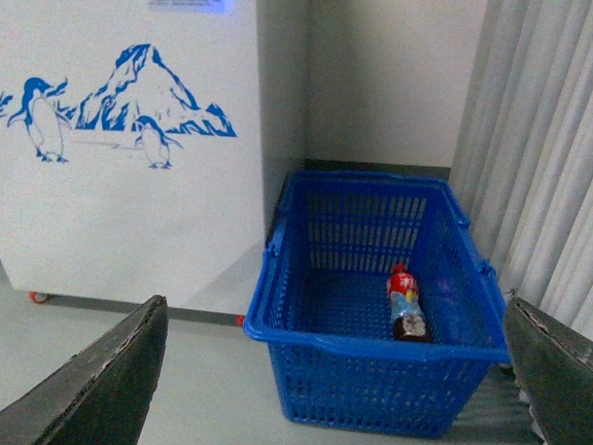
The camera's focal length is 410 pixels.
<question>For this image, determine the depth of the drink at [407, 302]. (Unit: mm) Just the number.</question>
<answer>781</answer>
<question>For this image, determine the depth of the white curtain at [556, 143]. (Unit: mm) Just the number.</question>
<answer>574</answer>
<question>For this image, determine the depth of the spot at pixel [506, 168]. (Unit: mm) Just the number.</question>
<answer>744</answer>
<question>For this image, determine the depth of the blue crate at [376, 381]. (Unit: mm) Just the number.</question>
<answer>572</answer>
